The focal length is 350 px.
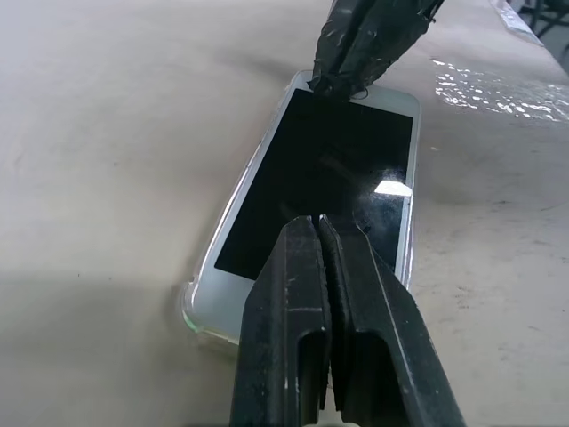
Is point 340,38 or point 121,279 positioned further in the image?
point 340,38

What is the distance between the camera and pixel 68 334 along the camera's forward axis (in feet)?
0.280

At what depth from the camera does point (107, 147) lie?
0.125m

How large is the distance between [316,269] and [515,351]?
6.7 centimetres

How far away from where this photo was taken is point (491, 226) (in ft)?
0.406

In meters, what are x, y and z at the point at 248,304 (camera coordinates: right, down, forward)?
(-0.007, 0.017, 0.067)

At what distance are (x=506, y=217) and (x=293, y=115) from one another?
0.089m

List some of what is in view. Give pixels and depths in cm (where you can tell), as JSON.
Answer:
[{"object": "clear plastic phone case", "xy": [189, 296]}, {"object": "white smartphone", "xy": [320, 178], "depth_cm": 12.3}]

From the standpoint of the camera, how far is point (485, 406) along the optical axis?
84mm

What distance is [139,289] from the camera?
0.094m

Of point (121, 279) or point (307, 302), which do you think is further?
point (121, 279)

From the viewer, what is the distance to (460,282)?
0.106 meters

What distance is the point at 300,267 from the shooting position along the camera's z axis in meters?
0.069

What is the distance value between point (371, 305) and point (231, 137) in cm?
9.5

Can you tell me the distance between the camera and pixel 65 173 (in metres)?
0.116

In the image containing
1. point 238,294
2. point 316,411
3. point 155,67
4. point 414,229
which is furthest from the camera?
point 155,67

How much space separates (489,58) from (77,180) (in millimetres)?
240

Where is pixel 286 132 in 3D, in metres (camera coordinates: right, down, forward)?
(0.001, -0.032, 0.136)
